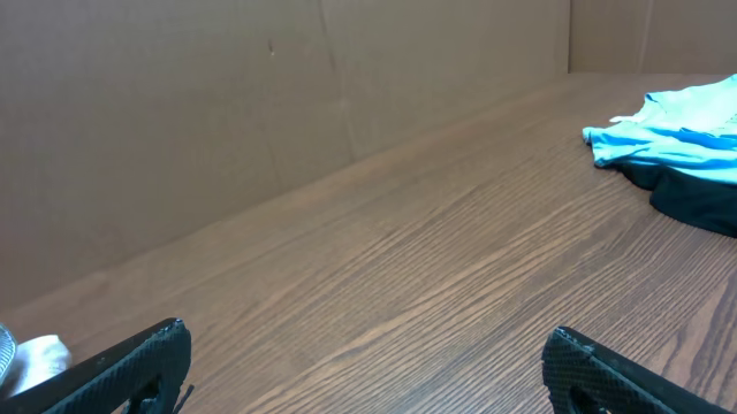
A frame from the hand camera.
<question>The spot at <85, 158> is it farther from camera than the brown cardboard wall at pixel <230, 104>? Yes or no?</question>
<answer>No.</answer>
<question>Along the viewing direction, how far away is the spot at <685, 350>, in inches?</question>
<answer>The depth is 10.2 inches.</answer>
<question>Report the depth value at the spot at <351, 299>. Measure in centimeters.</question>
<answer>It's 37.4 centimeters away.</answer>
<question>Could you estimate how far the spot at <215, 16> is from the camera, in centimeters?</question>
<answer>About 50.4 centimeters from the camera.</answer>
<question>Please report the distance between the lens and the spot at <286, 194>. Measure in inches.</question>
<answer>That's 25.0 inches.</answer>
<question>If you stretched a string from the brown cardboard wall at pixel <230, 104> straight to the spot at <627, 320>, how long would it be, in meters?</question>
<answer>I get 0.540 meters.</answer>
